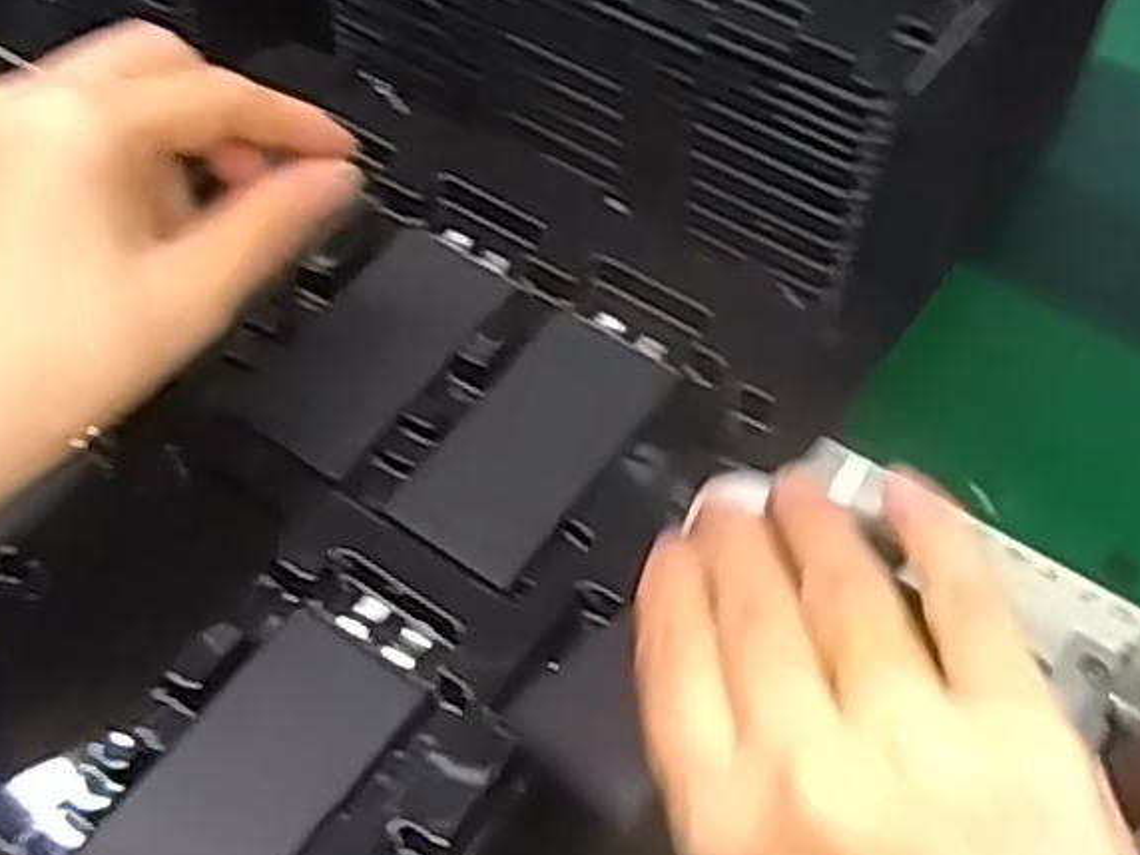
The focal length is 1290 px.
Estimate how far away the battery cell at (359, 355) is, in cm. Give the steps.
Edges: (461, 248), (280, 448)
Actual size ≈ 7.9 cm
Apparent size = sqrt((461 - 280)^2 + (448 - 248)^2) = 270 px
Distance = focal length * actual size / apparent size = 1290 * 7.9 / 270 = 37.7 cm
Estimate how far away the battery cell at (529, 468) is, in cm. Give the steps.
Edges: (620, 339), (443, 556)
Actual size ≈ 7.8 cm
Apparent size = sqrt((620 - 443)^2 + (556 - 339)^2) = 280 px
Distance = focal length * actual size / apparent size = 1290 * 7.8 / 280 = 35.9 cm
